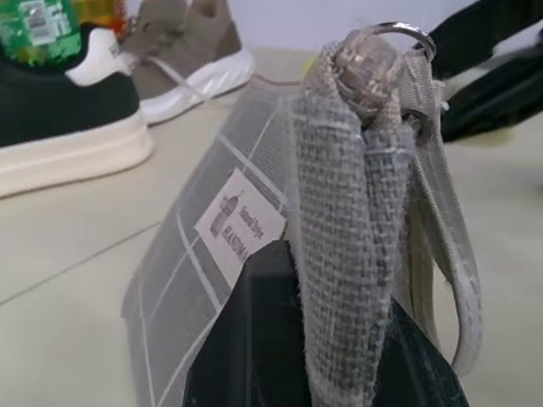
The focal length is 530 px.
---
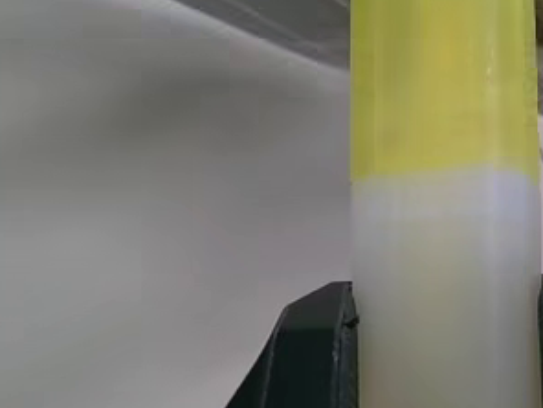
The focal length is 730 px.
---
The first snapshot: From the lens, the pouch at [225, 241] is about 0.15 m away.
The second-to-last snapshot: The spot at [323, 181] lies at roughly 0.06 m from the camera.
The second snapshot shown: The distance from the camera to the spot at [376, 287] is 0.09 m.
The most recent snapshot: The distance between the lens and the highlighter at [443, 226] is 0.09 m.
